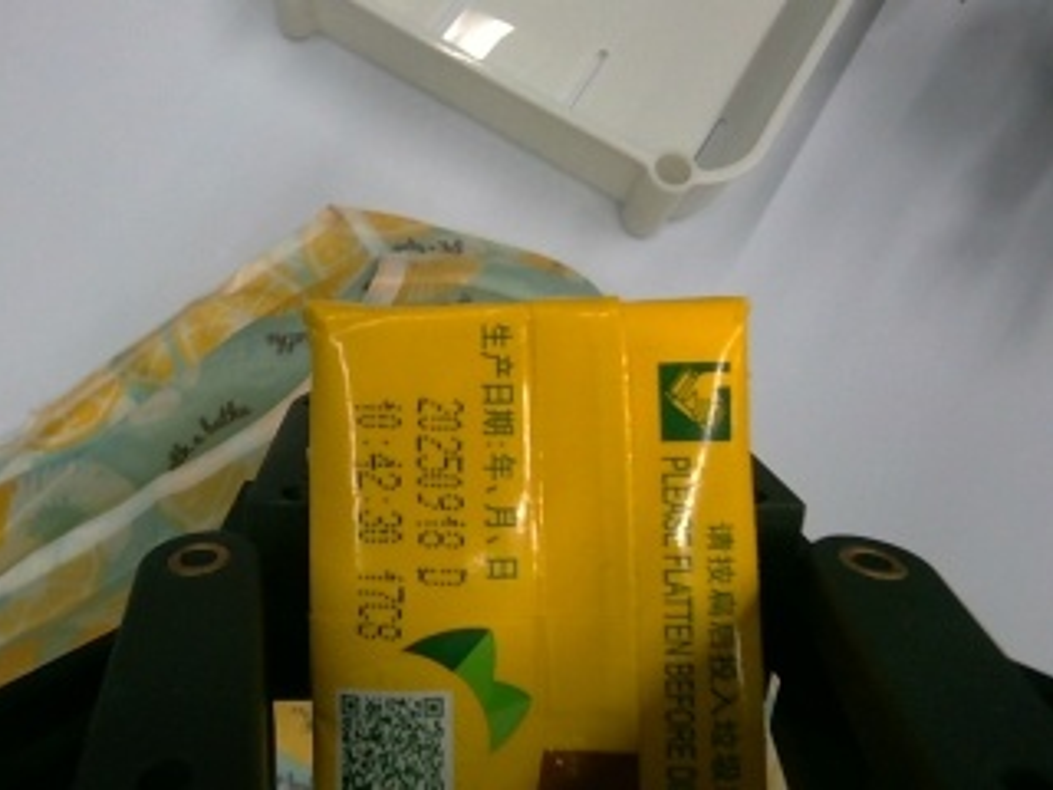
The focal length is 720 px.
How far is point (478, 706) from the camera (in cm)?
7.0
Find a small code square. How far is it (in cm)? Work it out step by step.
Position in the image: (396, 725)
Opposite edges: (340, 740), (452, 740)
Size in pixels = 452 − 340 = 112 px
Physical size ≈ 1.1 cm
Distance = focal length × physical size ÷ size in pixels = 720 × 1.1 ÷ 112 = 7.1 cm
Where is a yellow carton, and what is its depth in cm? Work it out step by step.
Position in the image: (538, 650)
Opposite edges: (315, 548), (756, 543)
Size in pixels = √((756 − 315)² + (548 − 543)²) = 441 px
Physical size ≈ 4.4 cm
Distance = focal length × physical size ÷ size in pixels = 720 × 4.4 ÷ 441 = 7.2 cm
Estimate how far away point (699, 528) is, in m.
0.071
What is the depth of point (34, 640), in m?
0.171
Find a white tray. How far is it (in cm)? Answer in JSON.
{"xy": [643, 90], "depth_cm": 29.1}
